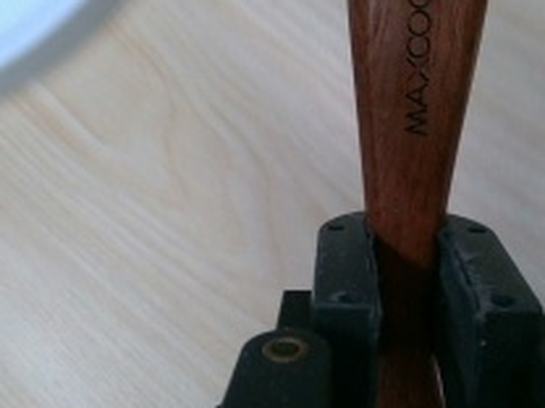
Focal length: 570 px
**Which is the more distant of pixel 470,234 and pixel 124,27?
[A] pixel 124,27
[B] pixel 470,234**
[A] pixel 124,27

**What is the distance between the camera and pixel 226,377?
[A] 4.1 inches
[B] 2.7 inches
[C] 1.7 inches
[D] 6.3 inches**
[D] 6.3 inches

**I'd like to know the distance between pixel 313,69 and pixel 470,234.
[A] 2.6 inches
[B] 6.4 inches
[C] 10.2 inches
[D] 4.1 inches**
[D] 4.1 inches

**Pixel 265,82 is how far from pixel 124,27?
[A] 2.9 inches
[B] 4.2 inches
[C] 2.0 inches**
[C] 2.0 inches

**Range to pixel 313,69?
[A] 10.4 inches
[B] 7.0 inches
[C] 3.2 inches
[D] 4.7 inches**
[B] 7.0 inches

